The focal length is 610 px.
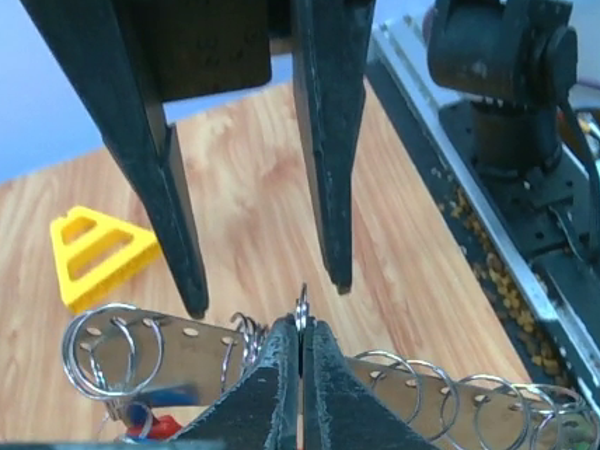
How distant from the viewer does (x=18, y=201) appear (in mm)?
670

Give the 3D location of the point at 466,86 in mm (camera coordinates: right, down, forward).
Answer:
(113, -94, 415)

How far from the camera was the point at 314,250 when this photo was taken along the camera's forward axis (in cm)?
48.3

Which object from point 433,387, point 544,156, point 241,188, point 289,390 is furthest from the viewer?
point 241,188

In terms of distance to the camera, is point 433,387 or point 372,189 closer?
point 433,387

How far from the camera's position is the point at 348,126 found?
162 mm

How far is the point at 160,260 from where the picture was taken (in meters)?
0.527

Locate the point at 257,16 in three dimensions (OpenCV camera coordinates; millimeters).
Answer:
(-12, -57, 169)

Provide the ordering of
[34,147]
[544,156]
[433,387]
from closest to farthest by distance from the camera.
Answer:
[433,387], [544,156], [34,147]

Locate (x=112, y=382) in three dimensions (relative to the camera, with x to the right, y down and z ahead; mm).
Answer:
(-49, 41, 157)

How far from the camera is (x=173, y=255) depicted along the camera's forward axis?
0.547 feet

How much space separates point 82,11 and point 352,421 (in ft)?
0.353

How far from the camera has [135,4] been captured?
0.153 metres

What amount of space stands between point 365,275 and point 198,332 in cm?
30.3

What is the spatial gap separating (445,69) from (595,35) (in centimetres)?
26.9

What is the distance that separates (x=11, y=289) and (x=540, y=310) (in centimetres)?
45.4

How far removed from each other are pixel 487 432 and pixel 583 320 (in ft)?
0.799

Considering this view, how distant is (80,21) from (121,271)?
400 millimetres

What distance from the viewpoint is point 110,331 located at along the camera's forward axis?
154mm

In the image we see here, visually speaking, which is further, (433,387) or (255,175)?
(255,175)

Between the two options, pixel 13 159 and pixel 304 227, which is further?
pixel 13 159

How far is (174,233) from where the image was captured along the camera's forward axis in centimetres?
16.4

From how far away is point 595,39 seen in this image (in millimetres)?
586
